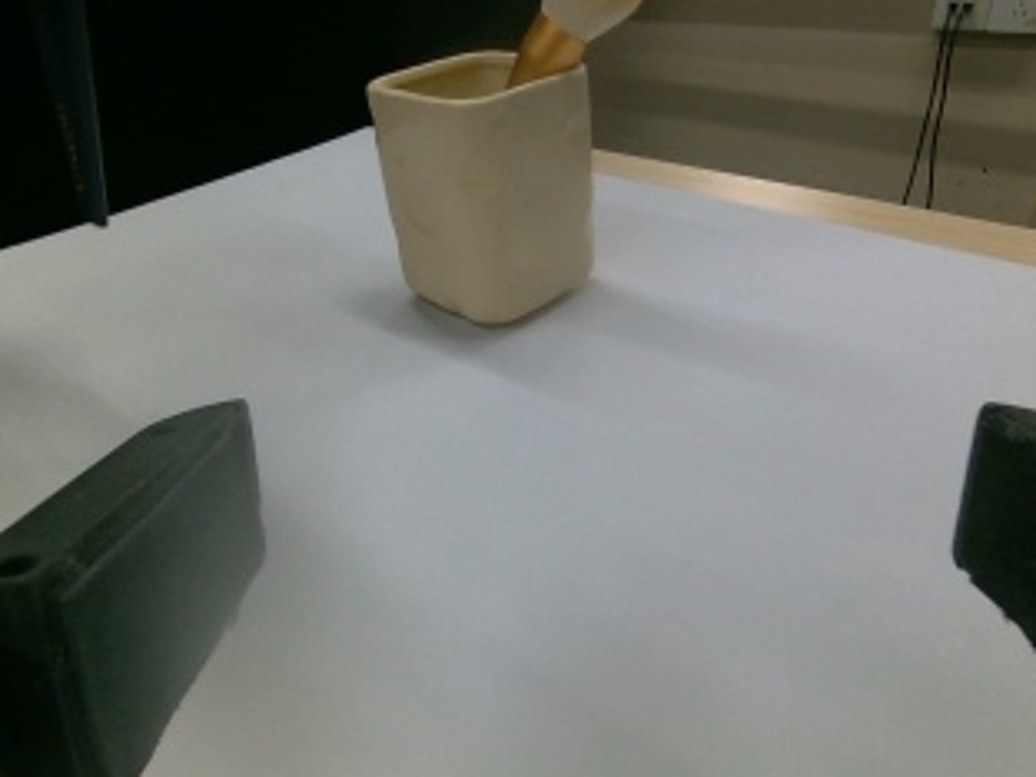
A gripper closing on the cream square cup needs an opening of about 9.5 centimeters.
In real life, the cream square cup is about 13.6 centimeters long.
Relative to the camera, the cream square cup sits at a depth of 29.4 centimeters.
